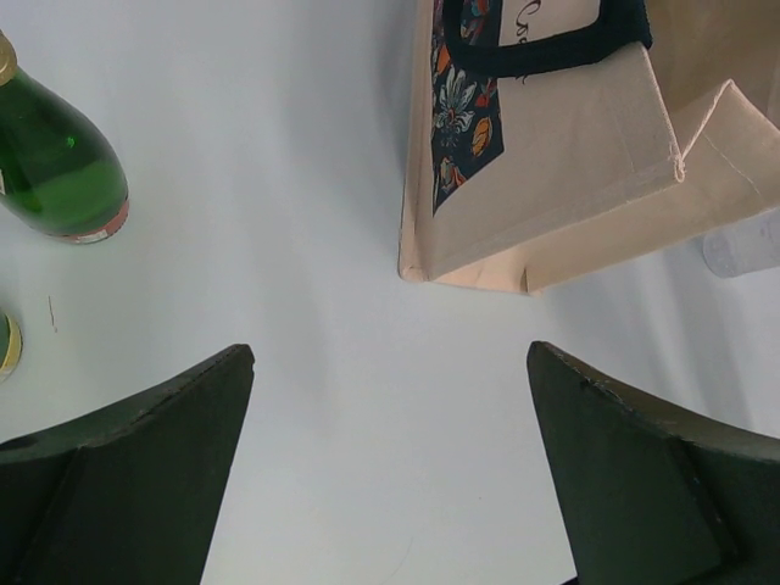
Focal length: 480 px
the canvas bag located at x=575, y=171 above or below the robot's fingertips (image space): above
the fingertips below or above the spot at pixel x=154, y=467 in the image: above
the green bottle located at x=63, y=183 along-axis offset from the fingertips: 127mm
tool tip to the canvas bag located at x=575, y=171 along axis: 128mm
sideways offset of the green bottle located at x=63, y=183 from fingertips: 175mm to the left
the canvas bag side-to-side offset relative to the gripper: 98mm to the right
